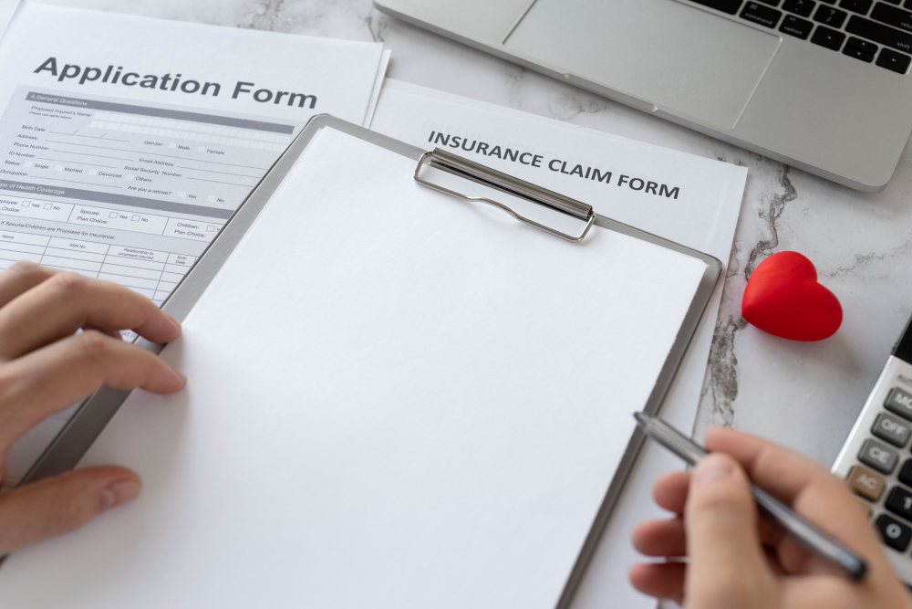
Depth reading at the silver pen @ (762, 500)?
[a] 33 cm
[b] 20 cm
Answer:
a
Give me the direct distance from the red heart shape @ (791, 299) to the silver pen @ (762, 500).
[a] 48 cm
[b] 27 cm
[c] 15 cm
Answer:
c
If you measured from the camera, would point (23, 29) or point (416, 480) be closer?
[a] point (23, 29)
[b] point (416, 480)
Answer:
b
In this picture, how far from the camera is the silver clipboard clip @ (508, 188)?
[a] 48 cm
[b] 34 cm
[c] 24 cm
Answer:
a
The red heart shape @ (791, 299) — depth?
[a] 44 cm
[b] 96 cm
Answer:
a
What depth would a depth sensor at the camera report for point (800, 314)?
[a] 44 cm
[b] 82 cm
Answer:
a
depth from camera for point (47, 248)
[a] 35 cm
[b] 49 cm
Answer:
b
